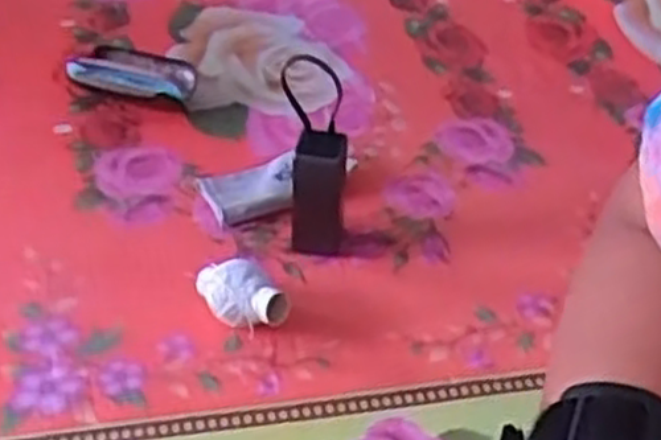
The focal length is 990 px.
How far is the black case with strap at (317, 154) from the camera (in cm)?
101.1
